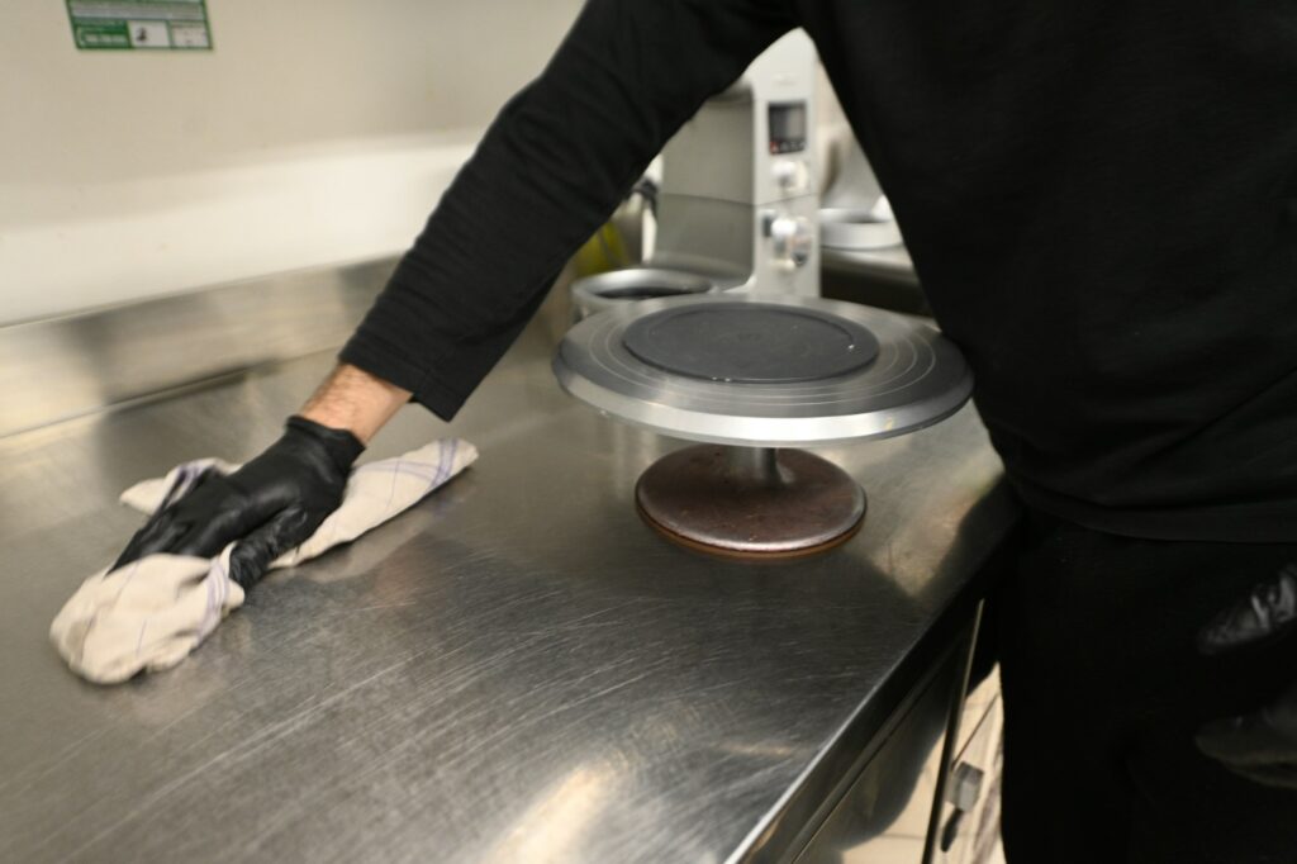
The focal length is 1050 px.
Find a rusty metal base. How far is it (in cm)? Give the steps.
Pixel: (750, 501)
Endpoints: (636, 493), (864, 508)
Size in the image = sqrt((864 - 636)^2 + (508 - 493)^2) = 228 px
Actual size ≈ 17.8 cm
Depth = focal length * actual size / size in the image = 1050 * 17.8 / 228 = 82.0 cm
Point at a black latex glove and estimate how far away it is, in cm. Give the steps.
Pixel: (257, 502)
Endpoints: (114, 568), (364, 445)
Size in the image = sqrt((364 - 114)^2 + (568 - 445)^2) = 279 px
Actual size ≈ 19.8 cm
Depth = focal length * actual size / size in the image = 1050 * 19.8 / 279 = 74.5 cm
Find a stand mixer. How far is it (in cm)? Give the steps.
Pixel: (733, 194)
Endpoints: (670, 294), (813, 46)
Size in the image = sqrt((813 - 670)^2 + (294 - 46)^2) = 286 px
Actual size ≈ 34.1 cm
Depth = focal length * actual size / size in the image = 1050 * 34.1 / 286 = 125.2 cm
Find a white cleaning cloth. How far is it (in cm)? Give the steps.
Pixel: (205, 587)
Endpoints: (57, 649), (466, 442)
Size in the image = sqrt((466 - 57)^2 + (649 - 442)^2) = 458 px
Actual size ≈ 29.3 cm
Depth = focal length * actual size / size in the image = 1050 * 29.3 / 458 = 67.2 cm
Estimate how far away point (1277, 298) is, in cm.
67.9
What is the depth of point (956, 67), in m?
0.761
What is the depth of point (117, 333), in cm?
97.0
